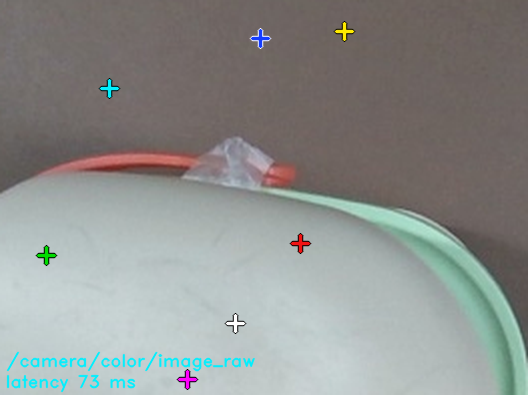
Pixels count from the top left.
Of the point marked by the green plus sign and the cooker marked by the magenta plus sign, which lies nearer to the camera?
The cooker marked by the magenta plus sign.

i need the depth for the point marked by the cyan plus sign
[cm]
42.7 centimeters.

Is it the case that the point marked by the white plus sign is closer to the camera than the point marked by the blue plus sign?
Yes.

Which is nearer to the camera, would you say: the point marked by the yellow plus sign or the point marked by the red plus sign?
The point marked by the red plus sign.

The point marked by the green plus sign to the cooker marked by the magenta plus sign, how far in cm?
5.6 centimeters.

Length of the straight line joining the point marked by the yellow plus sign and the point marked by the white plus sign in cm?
26.1 centimeters.

